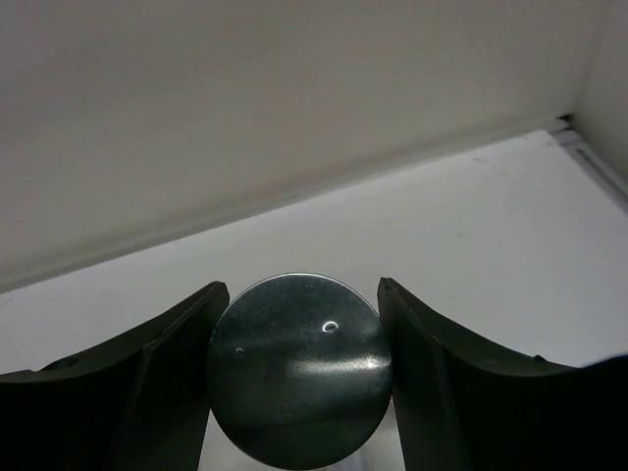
The camera is separated from point column 177, row 264 by 57.6 cm.
Point column 193, row 28 lies at roughly 39.0 cm from the camera.
In the real scene, point column 177, row 264 and point column 306, row 290 are separated by 50.2 cm, point to point.
The depth of point column 611, row 156 is 51.0 cm.
The distance between the lens and point column 521, row 91 is 52.4 cm.
The distance between the lens and point column 432, row 415 is 8.3 cm.
